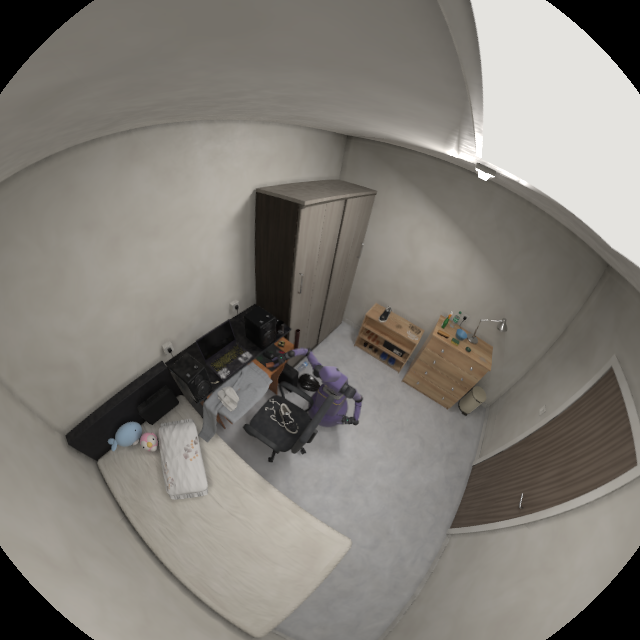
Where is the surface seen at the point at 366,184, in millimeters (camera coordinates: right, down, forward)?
(531, -1548, 2358)

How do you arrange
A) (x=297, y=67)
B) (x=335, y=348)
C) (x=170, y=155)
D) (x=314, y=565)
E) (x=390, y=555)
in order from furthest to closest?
1. (x=335, y=348)
2. (x=390, y=555)
3. (x=314, y=565)
4. (x=170, y=155)
5. (x=297, y=67)

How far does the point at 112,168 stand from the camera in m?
0.722

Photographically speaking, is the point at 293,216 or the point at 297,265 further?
the point at 297,265

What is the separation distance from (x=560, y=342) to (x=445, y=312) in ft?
4.984

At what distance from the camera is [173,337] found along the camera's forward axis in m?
1.744

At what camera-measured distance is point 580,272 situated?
1280 millimetres

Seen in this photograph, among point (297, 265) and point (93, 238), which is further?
point (297, 265)

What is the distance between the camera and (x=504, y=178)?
918 mm

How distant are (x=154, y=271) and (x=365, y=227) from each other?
2.196 metres

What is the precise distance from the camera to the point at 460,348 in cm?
221.9

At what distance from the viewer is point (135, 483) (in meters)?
1.180

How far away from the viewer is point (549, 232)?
1.381 metres

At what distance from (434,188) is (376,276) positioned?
1331mm

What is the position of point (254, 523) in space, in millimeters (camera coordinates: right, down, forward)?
(-482, 1498, 1235)

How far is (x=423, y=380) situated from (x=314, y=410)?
141.8 centimetres

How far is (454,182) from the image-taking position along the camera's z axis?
1.786 m

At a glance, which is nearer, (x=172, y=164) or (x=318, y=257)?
(x=172, y=164)

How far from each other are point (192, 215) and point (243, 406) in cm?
146.3

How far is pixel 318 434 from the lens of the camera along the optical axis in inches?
91.42

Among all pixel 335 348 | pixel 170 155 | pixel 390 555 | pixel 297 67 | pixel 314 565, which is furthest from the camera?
pixel 335 348

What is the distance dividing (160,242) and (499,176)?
220.5 cm

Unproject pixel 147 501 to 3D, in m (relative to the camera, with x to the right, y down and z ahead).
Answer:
(-1.367, 1.439, 1.112)
